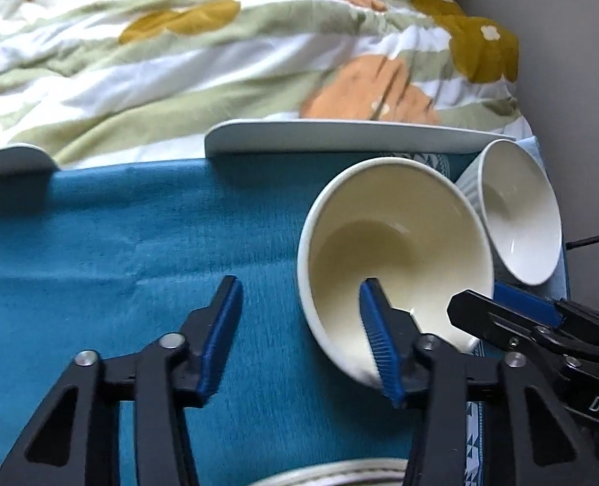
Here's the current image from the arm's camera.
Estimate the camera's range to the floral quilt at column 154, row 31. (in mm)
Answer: 328mm
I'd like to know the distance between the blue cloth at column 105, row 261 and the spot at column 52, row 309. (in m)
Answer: 0.051m
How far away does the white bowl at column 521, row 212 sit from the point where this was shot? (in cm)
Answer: 21.2cm
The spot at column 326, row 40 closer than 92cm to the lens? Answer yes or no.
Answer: yes
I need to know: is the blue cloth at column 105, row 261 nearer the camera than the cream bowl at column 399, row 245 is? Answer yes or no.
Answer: yes
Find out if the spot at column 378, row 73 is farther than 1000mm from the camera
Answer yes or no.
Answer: no
